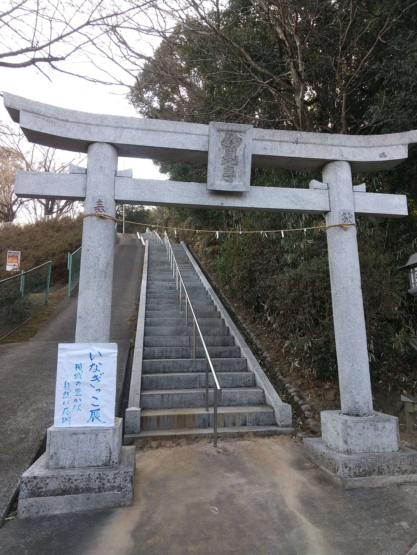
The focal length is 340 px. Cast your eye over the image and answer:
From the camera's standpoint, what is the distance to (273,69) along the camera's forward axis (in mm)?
7098

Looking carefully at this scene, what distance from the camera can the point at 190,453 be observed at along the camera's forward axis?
13.4ft

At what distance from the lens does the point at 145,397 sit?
4.98 meters

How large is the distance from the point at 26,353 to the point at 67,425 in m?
3.98

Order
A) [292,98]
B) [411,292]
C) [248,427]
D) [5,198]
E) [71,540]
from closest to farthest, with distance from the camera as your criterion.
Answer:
[71,540] < [411,292] < [248,427] < [292,98] < [5,198]

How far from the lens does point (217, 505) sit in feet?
9.88

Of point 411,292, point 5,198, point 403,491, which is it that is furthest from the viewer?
point 5,198

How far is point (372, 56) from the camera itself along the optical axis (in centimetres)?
644

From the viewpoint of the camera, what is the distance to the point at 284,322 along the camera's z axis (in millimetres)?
6480

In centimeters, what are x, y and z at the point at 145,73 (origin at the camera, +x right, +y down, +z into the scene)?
(-146, -474, 788)

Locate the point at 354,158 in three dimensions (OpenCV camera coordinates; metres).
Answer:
(1.85, -1.50, 4.30)

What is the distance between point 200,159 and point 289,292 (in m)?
2.96

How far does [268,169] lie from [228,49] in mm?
2522

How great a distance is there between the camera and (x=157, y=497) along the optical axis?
3.15m

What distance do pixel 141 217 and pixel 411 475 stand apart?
29.1m

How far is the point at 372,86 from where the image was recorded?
6.71 metres

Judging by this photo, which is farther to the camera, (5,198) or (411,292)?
(5,198)

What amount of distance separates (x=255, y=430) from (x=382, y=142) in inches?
163

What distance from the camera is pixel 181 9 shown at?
592 cm

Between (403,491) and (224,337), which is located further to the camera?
(224,337)

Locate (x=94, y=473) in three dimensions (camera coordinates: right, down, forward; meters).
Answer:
(-1.02, 1.75, 3.03)

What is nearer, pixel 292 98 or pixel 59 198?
pixel 59 198

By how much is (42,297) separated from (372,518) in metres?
9.95
